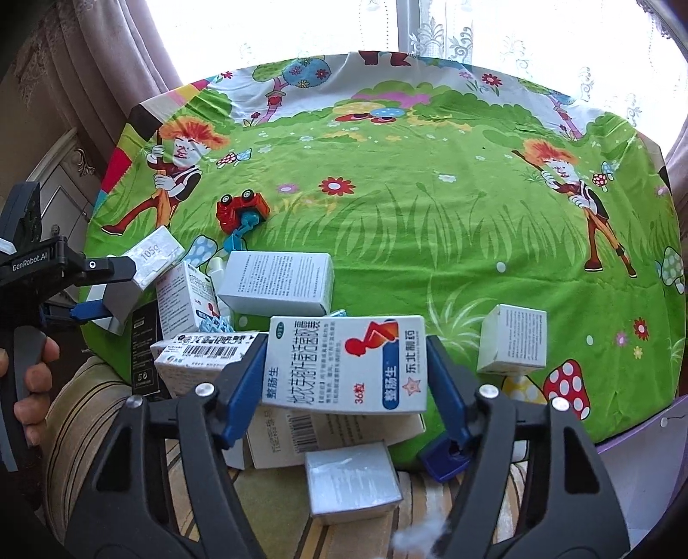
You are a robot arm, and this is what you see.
How far does the camera sit from the grey box @ (352, 481)? Answer in a sentence. In this image, the depth of the grey box @ (352, 481) is roughly 8.6 centimeters.
Assess if the small white box @ (512, 339) is at a larger distance from the camera than the red toy car @ (241, 207). (yes/no) No.
Who is nearer to the camera, the green cartoon cloth @ (430, 236) or the long box @ (301, 430)? Answer in a sentence. Comparing how far the green cartoon cloth @ (430, 236) and the long box @ (301, 430) are from the camera, the nearer is the long box.
Any idea how far the green cartoon cloth @ (430, 236) is from the long box @ (301, 430)? Answer in a sentence. The actual distance between the green cartoon cloth @ (430, 236) and the long box @ (301, 430) is close to 19.1 centimeters.
camera to the barcode box @ (201, 348) distance pls
Answer in a sentence. The barcode box @ (201, 348) has a depth from the camera of 13.0 centimeters.
Pixel (514, 303) or the blue block @ (443, 456), which one's closer? Answer in a sentence. When the blue block @ (443, 456) and pixel (514, 303) are compared by distance to the camera, the closer is the blue block @ (443, 456).
how far away is pixel (450, 443) from the camera in this shot
Answer in a sentence. The distance from the camera to pixel (450, 443) comes out to 12.6 centimeters.
Is the camera more than 38 centimeters away from pixel (498, 307)? (yes/no) No.
